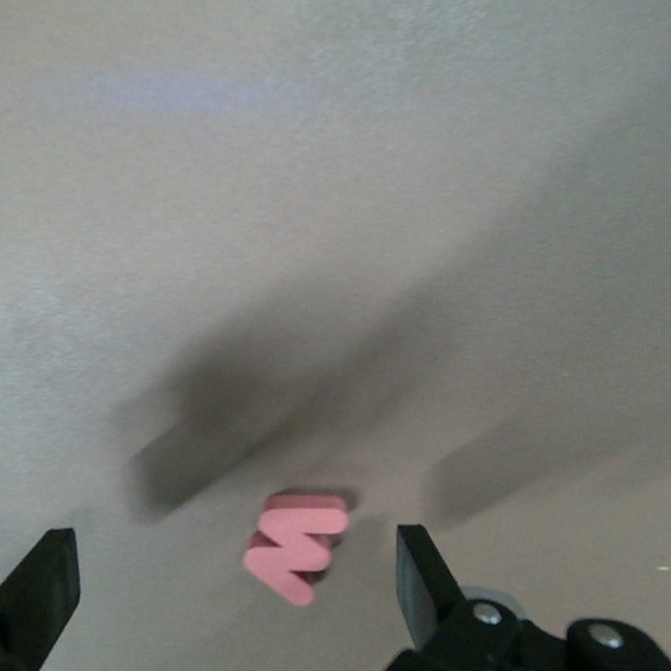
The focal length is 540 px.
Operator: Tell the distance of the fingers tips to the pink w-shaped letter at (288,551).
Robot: 1.6 cm.
